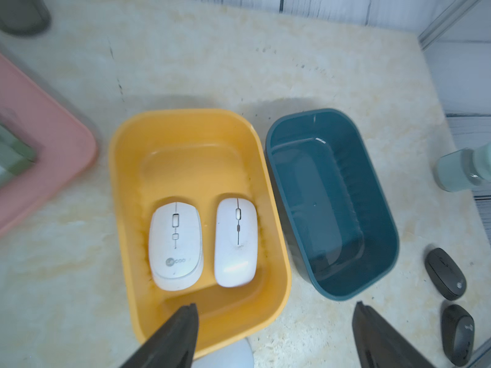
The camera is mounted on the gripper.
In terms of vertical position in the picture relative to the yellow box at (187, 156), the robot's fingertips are further down.
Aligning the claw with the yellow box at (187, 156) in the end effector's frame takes 11 cm to the left and 0 cm up.
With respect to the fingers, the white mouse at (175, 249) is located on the left.
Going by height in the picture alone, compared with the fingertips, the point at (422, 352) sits lower.
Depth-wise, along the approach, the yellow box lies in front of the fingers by 21 cm.
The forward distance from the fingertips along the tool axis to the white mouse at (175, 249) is 12 cm.
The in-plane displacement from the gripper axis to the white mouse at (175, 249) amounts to 11 cm to the left and 7 cm down.
